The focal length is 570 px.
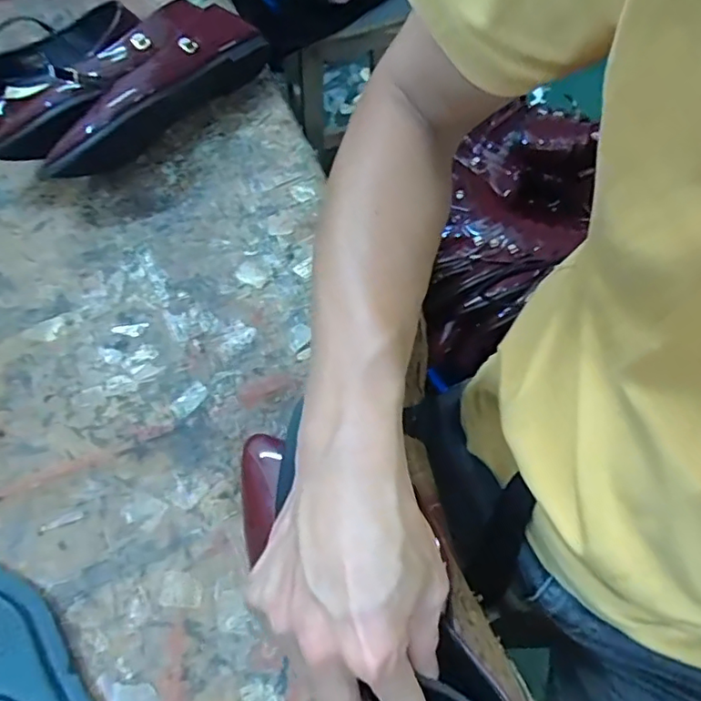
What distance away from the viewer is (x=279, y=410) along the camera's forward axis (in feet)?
1.390

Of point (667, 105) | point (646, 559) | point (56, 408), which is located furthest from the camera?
point (56, 408)

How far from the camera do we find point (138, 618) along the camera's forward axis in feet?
1.223

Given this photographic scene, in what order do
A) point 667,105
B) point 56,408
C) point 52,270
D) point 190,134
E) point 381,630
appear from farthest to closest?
1. point 190,134
2. point 52,270
3. point 56,408
4. point 381,630
5. point 667,105

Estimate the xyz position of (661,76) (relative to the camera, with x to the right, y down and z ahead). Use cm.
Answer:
(11.5, -10.2, 21.4)

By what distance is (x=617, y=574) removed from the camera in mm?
362

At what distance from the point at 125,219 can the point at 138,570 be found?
29.6cm

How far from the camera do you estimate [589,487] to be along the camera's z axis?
14.21 inches

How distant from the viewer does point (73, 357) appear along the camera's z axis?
1.457 ft

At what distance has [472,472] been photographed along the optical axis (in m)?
0.511

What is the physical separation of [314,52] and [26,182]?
0.588m

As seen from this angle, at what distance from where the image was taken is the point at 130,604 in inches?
14.84

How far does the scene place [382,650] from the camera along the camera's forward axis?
25.3 cm

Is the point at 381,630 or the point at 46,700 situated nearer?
the point at 381,630

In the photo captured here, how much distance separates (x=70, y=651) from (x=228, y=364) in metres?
0.212

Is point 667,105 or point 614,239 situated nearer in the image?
point 667,105

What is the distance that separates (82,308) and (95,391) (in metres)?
0.078

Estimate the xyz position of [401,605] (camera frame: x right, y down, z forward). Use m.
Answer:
(0.023, 0.116, 0.263)

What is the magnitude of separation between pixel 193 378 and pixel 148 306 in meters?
0.079

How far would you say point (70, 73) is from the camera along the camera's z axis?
462 millimetres

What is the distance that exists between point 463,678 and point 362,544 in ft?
0.420

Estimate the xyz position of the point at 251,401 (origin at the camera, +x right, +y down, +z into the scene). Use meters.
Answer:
(-0.073, 0.038, 0.422)

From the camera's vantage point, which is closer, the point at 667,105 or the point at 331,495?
the point at 667,105
